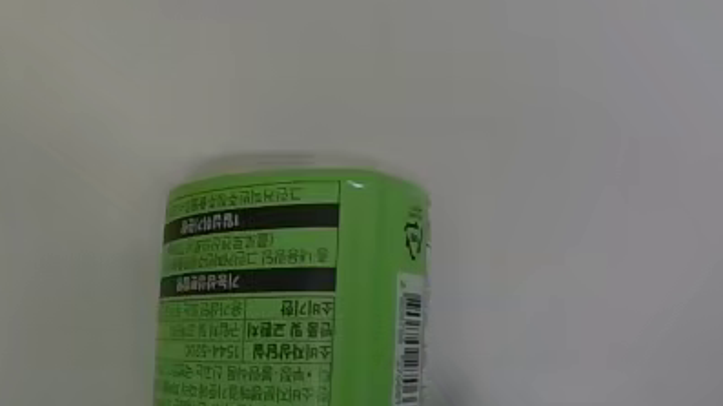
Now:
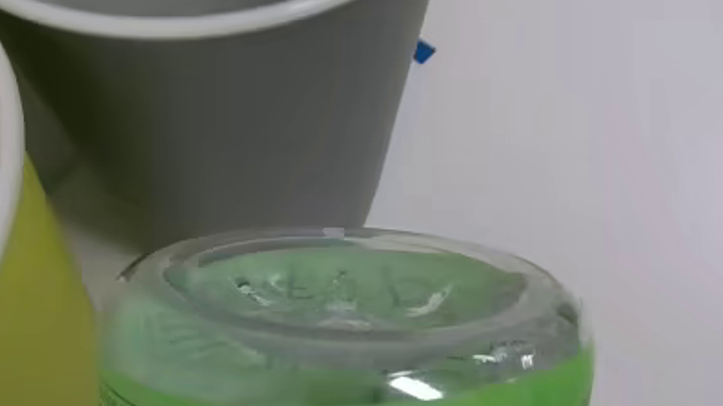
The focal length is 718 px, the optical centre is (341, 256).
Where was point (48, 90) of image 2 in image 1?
out of view
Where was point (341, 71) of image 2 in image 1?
out of view
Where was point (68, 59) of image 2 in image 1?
out of view
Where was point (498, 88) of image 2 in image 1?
out of view
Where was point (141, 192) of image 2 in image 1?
out of view
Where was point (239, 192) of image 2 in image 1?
out of view
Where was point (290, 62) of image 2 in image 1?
out of view
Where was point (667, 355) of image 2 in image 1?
out of view
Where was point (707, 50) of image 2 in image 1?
out of view
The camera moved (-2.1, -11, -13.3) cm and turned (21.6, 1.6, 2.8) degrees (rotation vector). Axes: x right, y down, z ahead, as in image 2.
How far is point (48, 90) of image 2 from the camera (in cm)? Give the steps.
In image 1: out of view, so can't triangulate
Depth ≈ 25.3 cm
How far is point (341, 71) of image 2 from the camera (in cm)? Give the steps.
In image 1: out of view, so can't triangulate
Depth ≈ 25.0 cm
